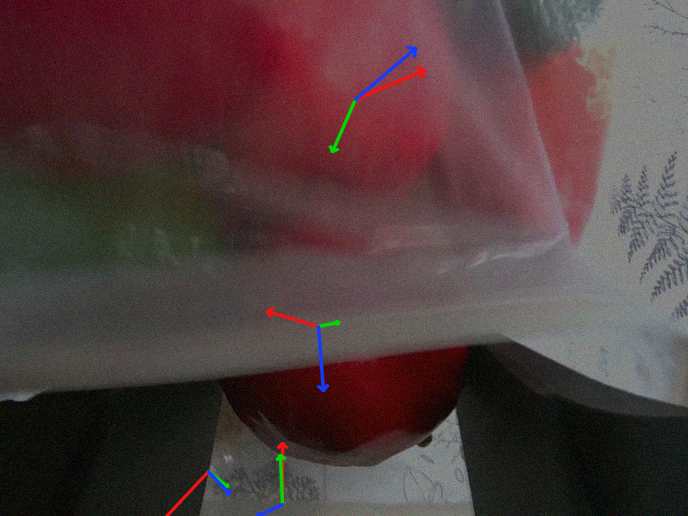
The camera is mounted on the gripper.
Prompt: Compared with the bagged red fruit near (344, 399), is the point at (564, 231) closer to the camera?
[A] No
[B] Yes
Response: A

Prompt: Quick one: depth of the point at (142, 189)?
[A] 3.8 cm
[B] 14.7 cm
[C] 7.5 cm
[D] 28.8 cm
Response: B

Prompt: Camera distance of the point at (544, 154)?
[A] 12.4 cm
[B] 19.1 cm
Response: B

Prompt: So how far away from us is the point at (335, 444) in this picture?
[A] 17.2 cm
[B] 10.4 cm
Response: B

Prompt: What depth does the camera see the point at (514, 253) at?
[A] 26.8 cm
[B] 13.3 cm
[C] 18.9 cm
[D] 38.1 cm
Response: C

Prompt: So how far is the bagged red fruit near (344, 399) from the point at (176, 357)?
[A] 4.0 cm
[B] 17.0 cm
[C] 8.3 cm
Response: A

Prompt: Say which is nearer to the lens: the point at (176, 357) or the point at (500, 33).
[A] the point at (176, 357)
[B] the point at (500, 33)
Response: A

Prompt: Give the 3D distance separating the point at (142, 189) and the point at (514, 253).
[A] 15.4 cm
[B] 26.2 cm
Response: A

